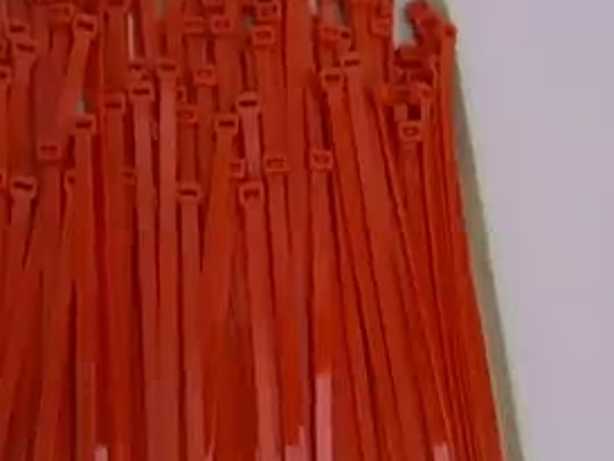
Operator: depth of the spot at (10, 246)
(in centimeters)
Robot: 29.2 centimeters.
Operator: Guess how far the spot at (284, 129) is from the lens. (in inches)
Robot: 13.2 inches.
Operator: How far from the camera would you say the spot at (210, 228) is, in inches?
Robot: 12.3 inches.
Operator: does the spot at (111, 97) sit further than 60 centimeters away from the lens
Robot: Nope.
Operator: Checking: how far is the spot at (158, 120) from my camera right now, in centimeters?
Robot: 32.2 centimeters.
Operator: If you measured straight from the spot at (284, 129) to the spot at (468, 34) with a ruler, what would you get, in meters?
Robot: 0.103 meters.
